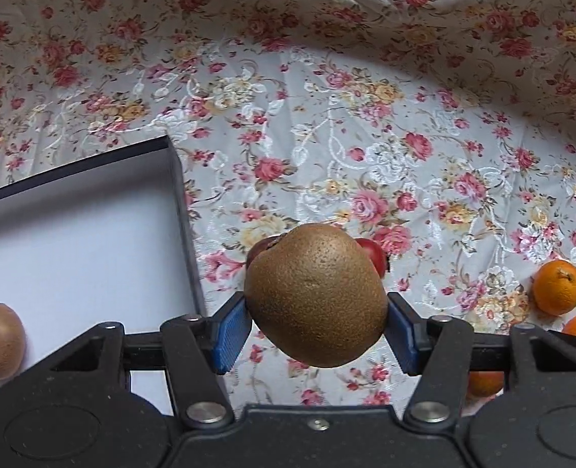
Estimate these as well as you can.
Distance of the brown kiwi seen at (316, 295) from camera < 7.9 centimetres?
No

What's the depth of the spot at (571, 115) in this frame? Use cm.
29.5 centimetres

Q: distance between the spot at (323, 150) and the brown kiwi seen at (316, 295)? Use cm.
19.4 centimetres

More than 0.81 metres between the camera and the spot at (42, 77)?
No

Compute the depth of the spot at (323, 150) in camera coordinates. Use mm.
296 millimetres

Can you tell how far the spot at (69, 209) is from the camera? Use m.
0.269 metres

